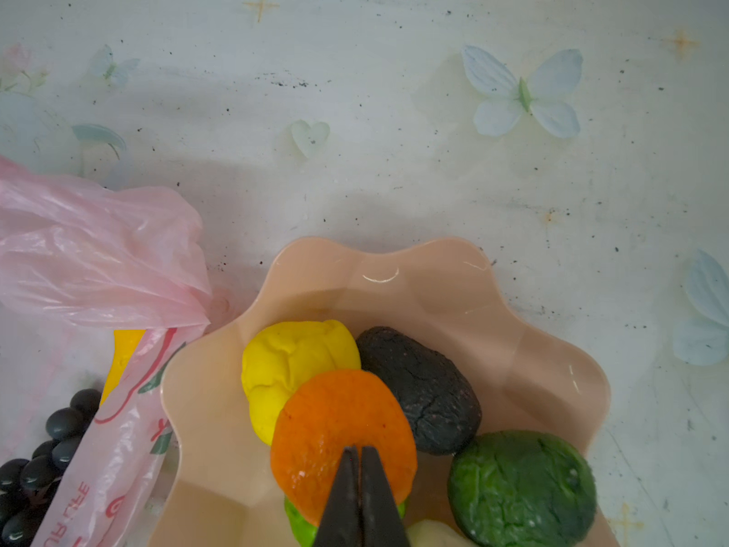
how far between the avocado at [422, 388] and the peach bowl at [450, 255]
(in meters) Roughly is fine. 0.07 meters.
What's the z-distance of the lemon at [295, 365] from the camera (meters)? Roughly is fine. 0.15 meters.
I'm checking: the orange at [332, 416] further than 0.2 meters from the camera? Nope.
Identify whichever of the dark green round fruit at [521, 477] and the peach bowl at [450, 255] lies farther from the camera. The peach bowl.
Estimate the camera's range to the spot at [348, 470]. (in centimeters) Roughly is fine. 8 centimeters.
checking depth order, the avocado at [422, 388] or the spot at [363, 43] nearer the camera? The avocado at [422, 388].
